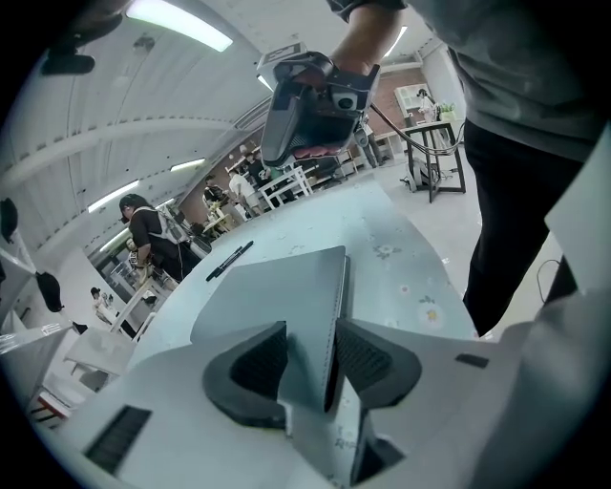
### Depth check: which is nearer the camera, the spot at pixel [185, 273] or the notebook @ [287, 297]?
the notebook @ [287, 297]

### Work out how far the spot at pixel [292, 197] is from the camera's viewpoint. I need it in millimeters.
3429 mm

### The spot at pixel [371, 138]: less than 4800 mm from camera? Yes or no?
yes

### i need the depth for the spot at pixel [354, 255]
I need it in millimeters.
178 mm

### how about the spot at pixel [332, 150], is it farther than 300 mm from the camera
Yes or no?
no

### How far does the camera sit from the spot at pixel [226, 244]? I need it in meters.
0.540 m

